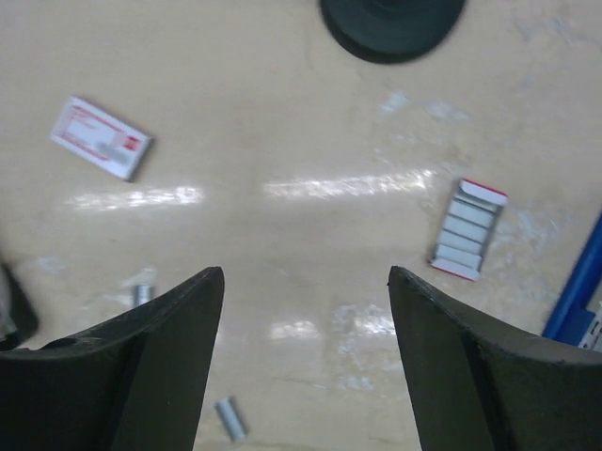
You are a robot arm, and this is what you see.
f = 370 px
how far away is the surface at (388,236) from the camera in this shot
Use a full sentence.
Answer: Measured from the camera, the surface at (388,236) is 29.9 cm away.
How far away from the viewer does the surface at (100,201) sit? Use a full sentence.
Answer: From the viewpoint of this photo, the surface at (100,201) is 29.6 cm away.
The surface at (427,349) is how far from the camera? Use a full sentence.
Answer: The range from the camera to the surface at (427,349) is 10.1 cm.
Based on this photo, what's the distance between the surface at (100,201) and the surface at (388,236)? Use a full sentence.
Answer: The 3D distance between the surface at (100,201) and the surface at (388,236) comes to 23.4 cm.
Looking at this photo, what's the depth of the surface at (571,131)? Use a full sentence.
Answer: Judging by eye, the surface at (571,131) is 29.6 cm from the camera.
